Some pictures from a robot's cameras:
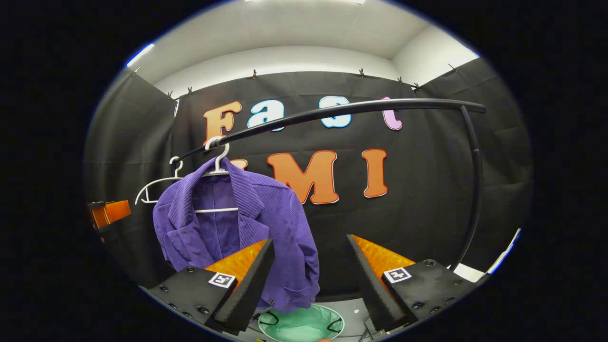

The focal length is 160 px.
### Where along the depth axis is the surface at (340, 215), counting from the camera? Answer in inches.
Approximately 30.8 inches.

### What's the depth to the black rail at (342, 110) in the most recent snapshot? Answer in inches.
I'd say 7.9 inches.

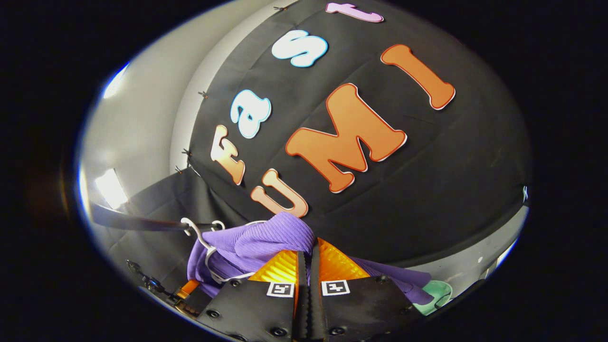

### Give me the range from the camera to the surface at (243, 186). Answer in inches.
About 31.3 inches.

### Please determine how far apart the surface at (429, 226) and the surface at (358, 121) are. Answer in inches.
Roughly 25.9 inches.

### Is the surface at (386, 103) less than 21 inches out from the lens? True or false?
true

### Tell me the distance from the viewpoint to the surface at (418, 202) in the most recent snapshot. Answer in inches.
Somewhere near 19.0 inches.

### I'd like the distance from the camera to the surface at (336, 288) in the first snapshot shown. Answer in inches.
Roughly 31.4 inches.

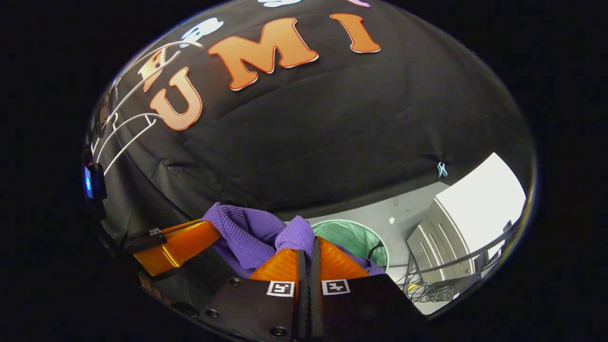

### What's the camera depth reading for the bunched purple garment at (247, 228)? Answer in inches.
7.0 inches.

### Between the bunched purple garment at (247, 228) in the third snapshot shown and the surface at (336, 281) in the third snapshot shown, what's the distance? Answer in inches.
My estimate is 5.8 inches.

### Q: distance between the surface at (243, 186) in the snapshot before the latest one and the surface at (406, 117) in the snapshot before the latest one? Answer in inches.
Somewhere around 33.1 inches.

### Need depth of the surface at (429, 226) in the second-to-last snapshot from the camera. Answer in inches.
It's roughly 20.4 inches from the lens.

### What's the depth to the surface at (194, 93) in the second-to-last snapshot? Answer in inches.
The surface at (194, 93) in the second-to-last snapshot sits about 28.1 inches away.

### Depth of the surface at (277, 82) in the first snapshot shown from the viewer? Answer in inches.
That's 32.9 inches.

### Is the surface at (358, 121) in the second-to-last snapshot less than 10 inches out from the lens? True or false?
false

